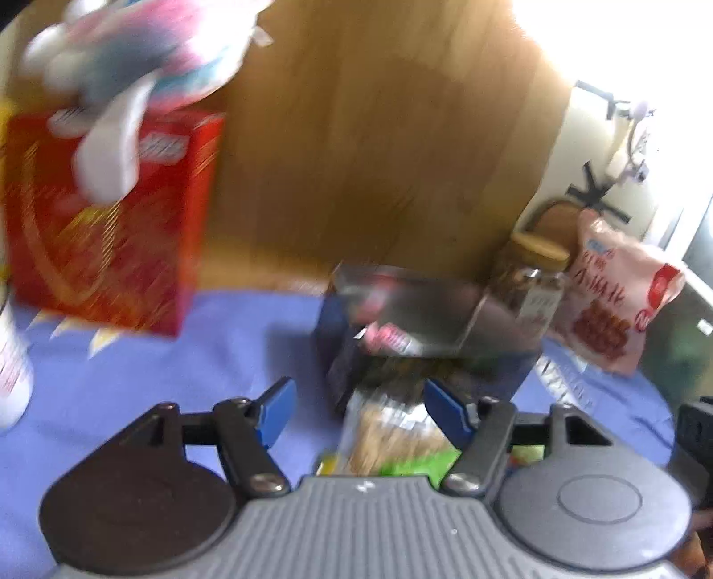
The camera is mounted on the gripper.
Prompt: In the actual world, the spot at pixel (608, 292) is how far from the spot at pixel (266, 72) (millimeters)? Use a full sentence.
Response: From the spot at pixel (608, 292) to the spot at pixel (266, 72) it is 557 millimeters.

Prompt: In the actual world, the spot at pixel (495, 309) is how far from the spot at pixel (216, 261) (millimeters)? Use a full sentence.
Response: From the spot at pixel (495, 309) to the spot at pixel (216, 261) it is 325 millimeters.

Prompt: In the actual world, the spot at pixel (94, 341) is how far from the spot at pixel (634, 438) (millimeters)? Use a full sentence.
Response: From the spot at pixel (94, 341) to the spot at pixel (634, 438) it is 665 millimeters.

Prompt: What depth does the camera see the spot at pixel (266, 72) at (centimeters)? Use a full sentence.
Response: The camera sees the spot at pixel (266, 72) at a depth of 26.1 centimeters.

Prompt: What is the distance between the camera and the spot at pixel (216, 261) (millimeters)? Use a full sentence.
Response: The distance between the lens and the spot at pixel (216, 261) is 356 millimeters.

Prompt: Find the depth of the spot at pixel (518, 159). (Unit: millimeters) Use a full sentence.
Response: The range from the camera to the spot at pixel (518, 159) is 377 millimeters.

